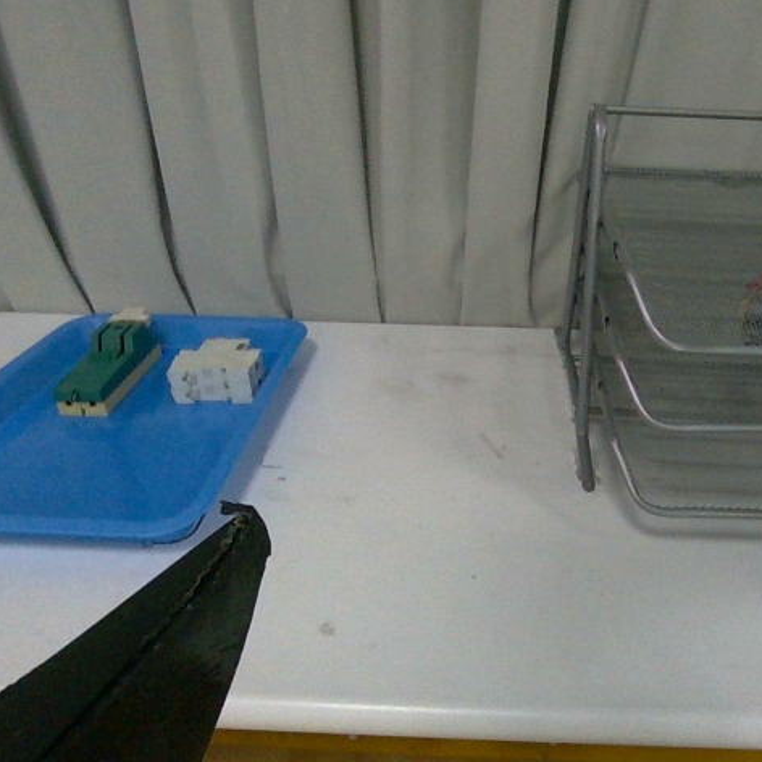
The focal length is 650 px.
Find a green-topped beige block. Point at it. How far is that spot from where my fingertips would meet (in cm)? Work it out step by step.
Where the fingertips would meet: at (514, 519), depth ≈ 10.2 cm
Green-topped beige block: at (108, 367), depth ≈ 59.7 cm
Ahead = object depth − fingertip depth = 59.7 − 10.2 = 49.5 cm
Right of the fingertips ≈ -33.4 cm
Down from the fingertips ≈ -3.7 cm
Straight-line distance = √(ahead² + right² + down²) = √(49.5² + (-33.4)² + (-3.7)²) = 59.8 cm
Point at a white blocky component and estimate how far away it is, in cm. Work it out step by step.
Location: (212, 375)
Opposite edges: (168, 371), (263, 371)
Apparent span = 263 − 168 = 95 px
Actual span ≈ 8.4 cm
Distance from the camera = focal length × actual span / apparent span = 650 × 8.4 / 95 = 57.5 cm
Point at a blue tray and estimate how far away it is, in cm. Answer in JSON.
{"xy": [73, 439], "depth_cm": 54.8}
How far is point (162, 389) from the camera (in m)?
0.616
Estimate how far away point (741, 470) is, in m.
0.525
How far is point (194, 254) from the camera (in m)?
0.700
